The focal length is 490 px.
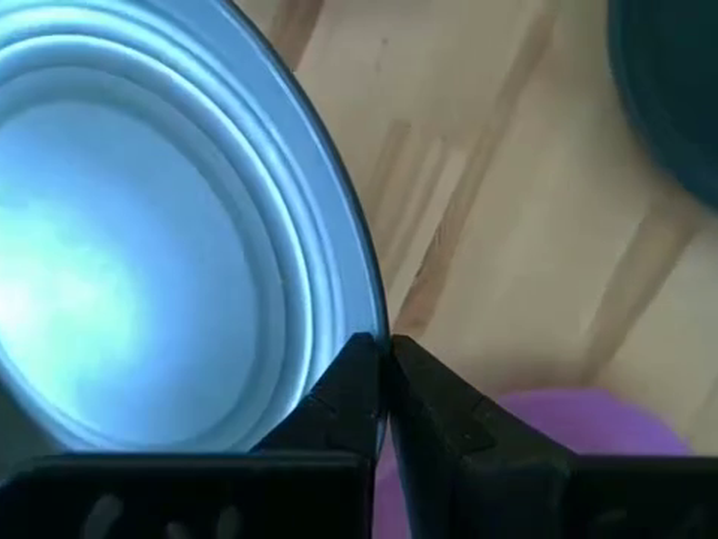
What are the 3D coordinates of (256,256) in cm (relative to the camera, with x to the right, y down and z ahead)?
(-2.6, -0.3, 12.3)

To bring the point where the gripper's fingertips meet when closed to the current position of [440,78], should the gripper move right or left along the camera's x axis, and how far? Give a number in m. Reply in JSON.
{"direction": "right", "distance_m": 0.030}

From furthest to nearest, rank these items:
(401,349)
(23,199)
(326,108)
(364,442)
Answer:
1. (326,108)
2. (23,199)
3. (401,349)
4. (364,442)

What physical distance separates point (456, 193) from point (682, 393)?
168 mm

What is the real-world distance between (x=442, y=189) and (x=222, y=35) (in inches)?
5.76

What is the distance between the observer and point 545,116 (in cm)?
23.0

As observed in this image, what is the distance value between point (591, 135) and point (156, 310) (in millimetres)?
210

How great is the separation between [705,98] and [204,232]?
237 mm

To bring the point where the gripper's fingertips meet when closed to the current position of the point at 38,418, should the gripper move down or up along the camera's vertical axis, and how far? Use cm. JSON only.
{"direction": "down", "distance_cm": 3.2}

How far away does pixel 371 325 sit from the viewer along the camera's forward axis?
102 mm

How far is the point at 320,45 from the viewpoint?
0.694 ft

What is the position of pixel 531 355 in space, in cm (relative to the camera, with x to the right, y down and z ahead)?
(8.8, 4.4, 24.9)

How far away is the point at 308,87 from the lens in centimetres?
21.4

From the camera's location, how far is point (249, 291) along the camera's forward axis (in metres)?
0.127

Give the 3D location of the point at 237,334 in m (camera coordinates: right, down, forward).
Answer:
(-0.033, 0.018, 0.131)

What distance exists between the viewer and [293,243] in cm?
11.5

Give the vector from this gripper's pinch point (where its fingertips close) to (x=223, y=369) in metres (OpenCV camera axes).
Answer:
(-0.045, 0.008, 0.026)

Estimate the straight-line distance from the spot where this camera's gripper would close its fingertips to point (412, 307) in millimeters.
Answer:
128

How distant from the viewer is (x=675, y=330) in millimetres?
258

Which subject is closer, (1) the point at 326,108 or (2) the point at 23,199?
(2) the point at 23,199

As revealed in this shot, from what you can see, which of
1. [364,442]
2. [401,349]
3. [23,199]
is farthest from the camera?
[23,199]

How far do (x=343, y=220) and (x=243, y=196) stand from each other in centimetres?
3.1

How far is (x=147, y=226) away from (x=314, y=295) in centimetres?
5.4

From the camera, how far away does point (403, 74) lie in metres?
0.218

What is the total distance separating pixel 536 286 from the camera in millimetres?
243

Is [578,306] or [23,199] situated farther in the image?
[578,306]
